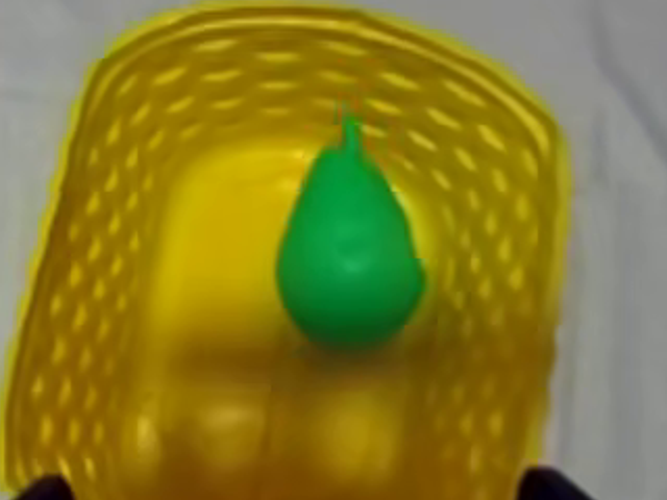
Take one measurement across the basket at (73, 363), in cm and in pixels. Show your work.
Real size ≈ 17.5 cm
Edges: (34, 257), (550, 376)
Apparent size = √((550 − 34)² + (376 − 257)²) = 530 px
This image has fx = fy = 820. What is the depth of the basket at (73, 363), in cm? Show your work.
Distance = focal length × real size / apparent size = 820 × 17.5 / 530 = 27.1 cm
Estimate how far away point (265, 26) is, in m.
0.276
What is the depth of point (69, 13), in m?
0.372
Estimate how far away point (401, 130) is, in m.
0.334
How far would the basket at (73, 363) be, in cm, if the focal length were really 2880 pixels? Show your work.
Distance = focal length × real size / apparent size = 2880 × 17.5 / 530 = 95.1 cm
